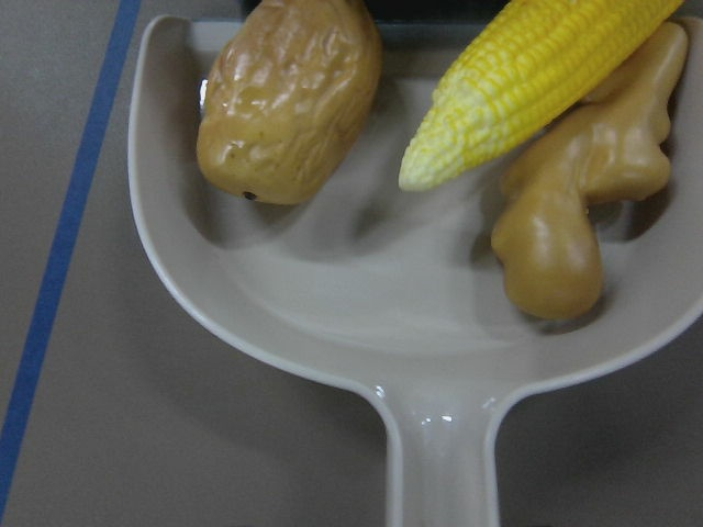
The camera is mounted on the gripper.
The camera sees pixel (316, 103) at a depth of 18 centimetres.
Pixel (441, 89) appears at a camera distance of 19 centimetres.
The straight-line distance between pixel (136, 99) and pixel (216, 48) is 5 centimetres.
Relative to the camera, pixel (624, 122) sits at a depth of 19 centimetres.
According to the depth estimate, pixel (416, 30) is 22 centimetres from the camera.
